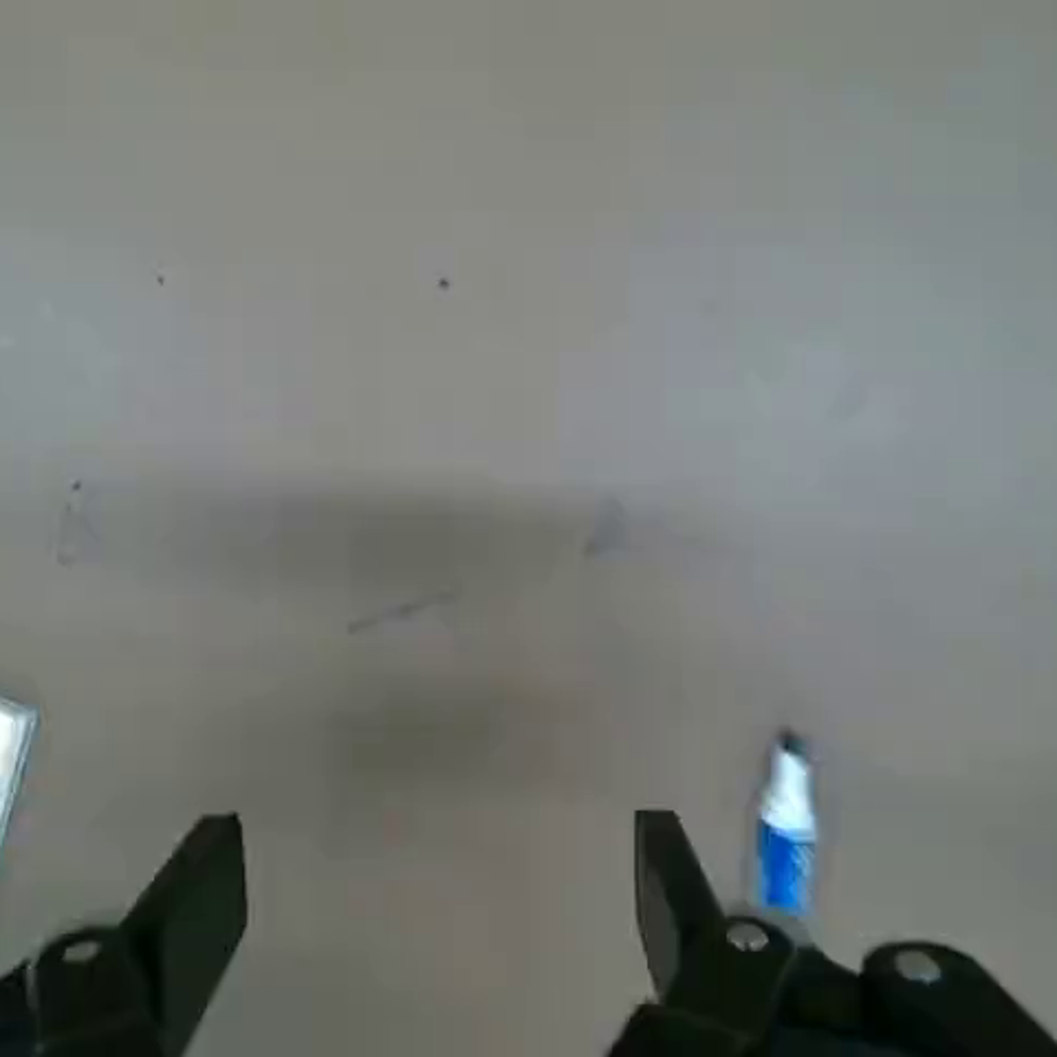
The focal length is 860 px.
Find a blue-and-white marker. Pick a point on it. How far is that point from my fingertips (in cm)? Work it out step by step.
Where the fingertips would meet: at (444, 831), depth ≈ 15.6 cm
Blue-and-white marker: at (785, 815), depth ≈ 29.3 cm
Ahead = object depth - fingertip depth = 29.3 - 15.6 = 13.7 cm
Right of the fingertips ≈ 11.0 cm
Down from the fingertips ≈ 4.3 cm
Total distance = √(ahead² + right² + down²) = √(13.7² + 11.0² + 4.3²) = 18.1 cm
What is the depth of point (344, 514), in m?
0.309
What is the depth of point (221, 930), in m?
0.132
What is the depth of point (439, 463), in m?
0.302
